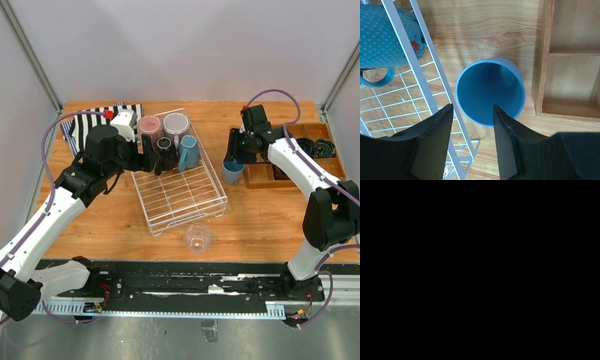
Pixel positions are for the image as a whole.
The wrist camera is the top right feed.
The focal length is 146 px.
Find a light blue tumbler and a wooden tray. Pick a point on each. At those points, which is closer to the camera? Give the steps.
Light blue tumbler: pixel (489, 92), depth ~ 24.4 cm
Wooden tray: pixel (543, 56), depth ~ 18.4 cm
Comparison: 18.4 < 24.4
Answer: wooden tray
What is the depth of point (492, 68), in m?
0.26
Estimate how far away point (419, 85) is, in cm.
17.5
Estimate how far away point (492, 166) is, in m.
0.33
